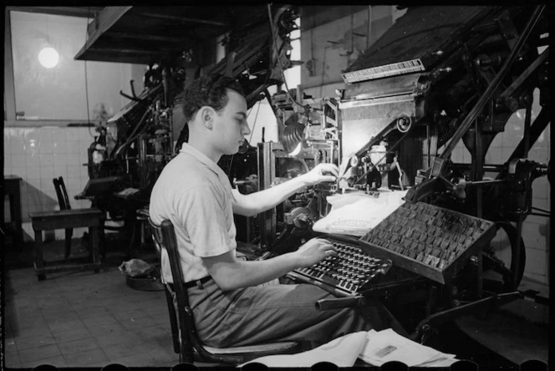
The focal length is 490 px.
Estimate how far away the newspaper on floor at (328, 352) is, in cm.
151.6
